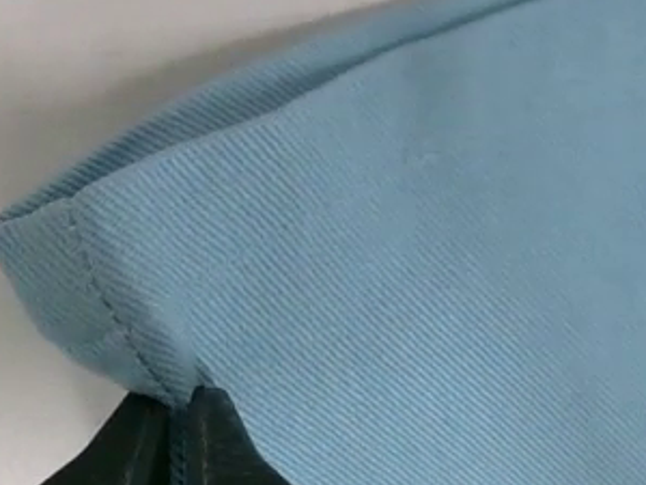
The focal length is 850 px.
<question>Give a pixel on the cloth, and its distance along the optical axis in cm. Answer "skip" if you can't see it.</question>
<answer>(554, 212), 17.5 cm</answer>
